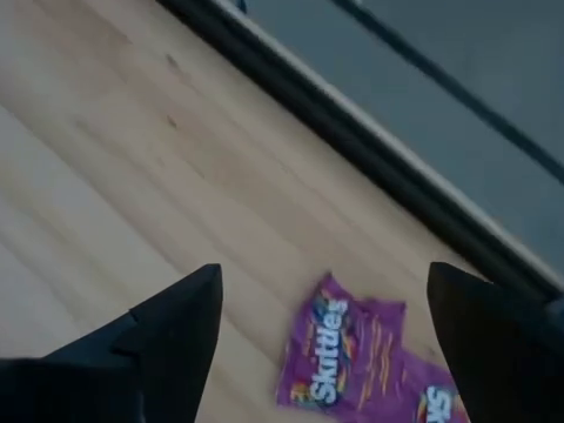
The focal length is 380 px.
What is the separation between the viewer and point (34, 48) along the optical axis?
25.6cm

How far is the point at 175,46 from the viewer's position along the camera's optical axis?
10.86 inches

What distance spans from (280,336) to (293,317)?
1.3cm

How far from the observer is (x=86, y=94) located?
252 mm

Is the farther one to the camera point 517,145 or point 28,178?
point 517,145

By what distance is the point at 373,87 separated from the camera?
4.274 feet

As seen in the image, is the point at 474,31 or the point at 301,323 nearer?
the point at 301,323

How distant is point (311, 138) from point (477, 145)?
121.9 cm

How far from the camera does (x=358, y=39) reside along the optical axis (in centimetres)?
136.6

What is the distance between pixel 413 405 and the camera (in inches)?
8.35

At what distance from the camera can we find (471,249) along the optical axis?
9.87 inches

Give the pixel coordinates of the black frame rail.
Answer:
[373,148]

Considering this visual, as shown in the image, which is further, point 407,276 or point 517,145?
point 517,145

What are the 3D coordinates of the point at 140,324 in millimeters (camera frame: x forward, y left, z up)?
(70, 26, -21)

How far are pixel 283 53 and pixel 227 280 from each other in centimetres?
16.3

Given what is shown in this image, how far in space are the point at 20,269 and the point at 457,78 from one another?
141.4 cm

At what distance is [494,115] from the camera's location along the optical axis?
4.313ft

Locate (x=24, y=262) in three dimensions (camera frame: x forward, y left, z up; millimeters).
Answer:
(212, 144, -29)
